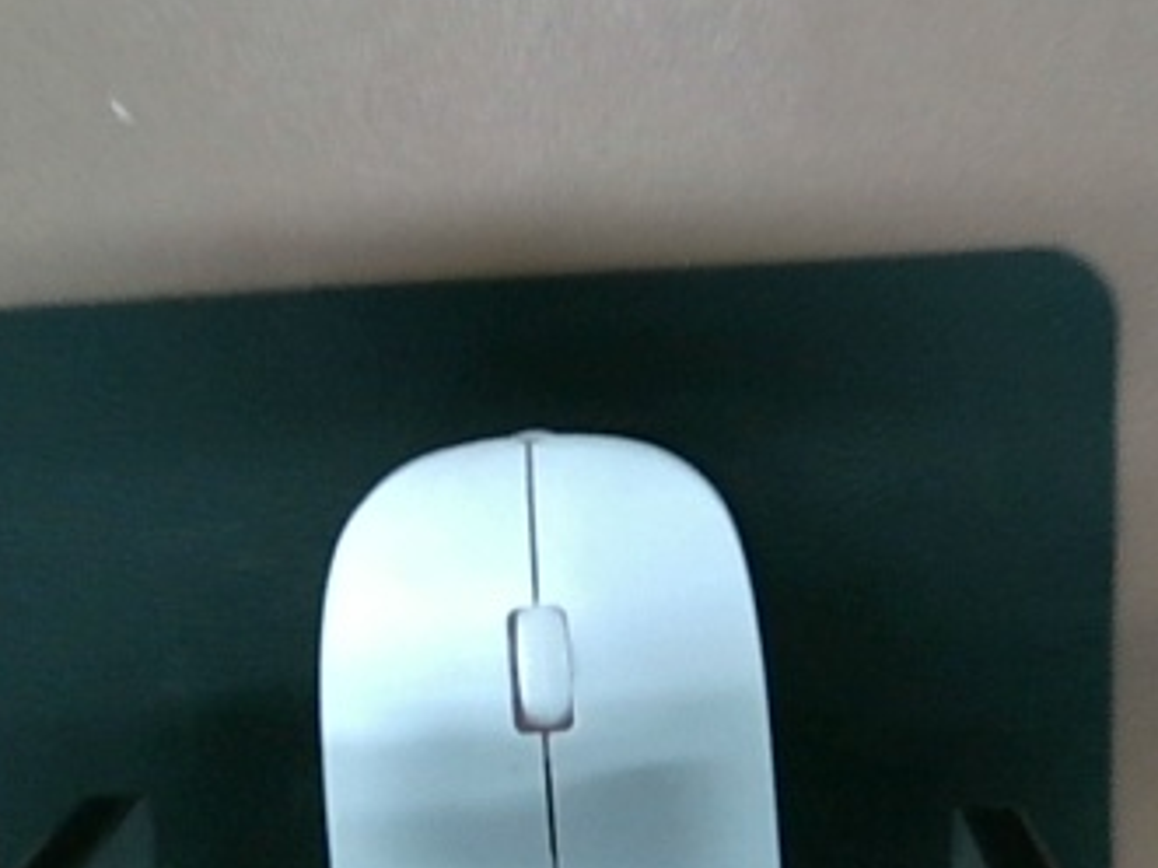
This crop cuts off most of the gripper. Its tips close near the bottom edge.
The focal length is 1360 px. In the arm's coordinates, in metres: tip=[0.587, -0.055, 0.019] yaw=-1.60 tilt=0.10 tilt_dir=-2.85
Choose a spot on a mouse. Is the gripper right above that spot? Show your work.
Mouse: at (544, 785)
Spot straight below the gripper: (559, 771)
Gap right in the picture ≈ -0.002 m
Gap up in the picture ≈ -0.001 m
Picture right, in the arm's axes = (cos(yaw), sin(yaw)) = (cos(-1.60), sin(-1.60)) = (-0.029, -1.000)
Picture up, in the arm's axes = (-sin(yaw), cos(yaw)) = (1.000, -0.029)
Move = gap right × picture right + gap up × picture up = -0.002 × (-0.029, -1.000) + (-0.001) × (1.000, -0.029) = (-0.001, 0.002) m
Target = tip + move = (0.587, -0.055) + (-0.001, 0.002) = (0.586, -0.053) m
Distance to move = √((-0.001)² + 0.002²) = 0.002 m
Lined up (within 0.02 m)? 0.002 < 0.02, so yes
